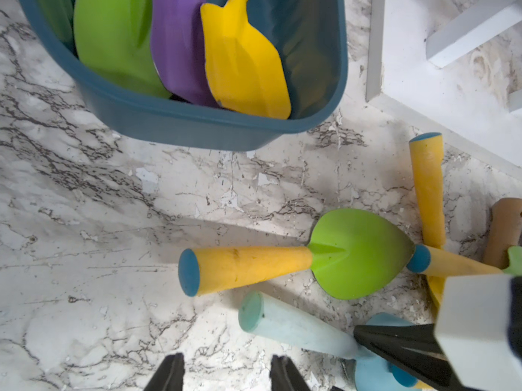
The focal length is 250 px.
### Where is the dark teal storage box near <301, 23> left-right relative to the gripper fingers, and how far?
0.056 meters right

